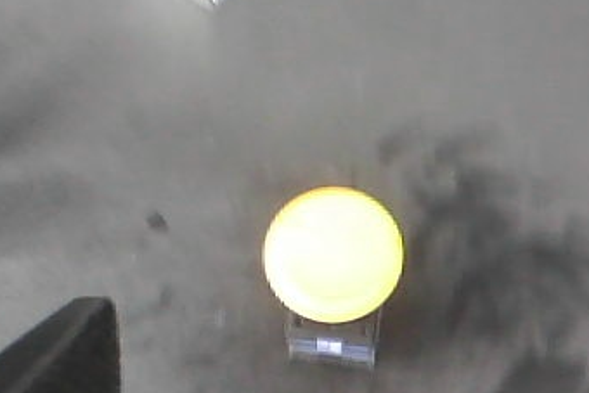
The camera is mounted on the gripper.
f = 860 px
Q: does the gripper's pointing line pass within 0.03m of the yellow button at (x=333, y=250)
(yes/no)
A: No.
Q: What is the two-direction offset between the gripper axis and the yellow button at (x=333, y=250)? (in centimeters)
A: Shift 1.3cm left and 4.4cm down.
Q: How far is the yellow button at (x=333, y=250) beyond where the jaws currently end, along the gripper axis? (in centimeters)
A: Something like 11.4cm.
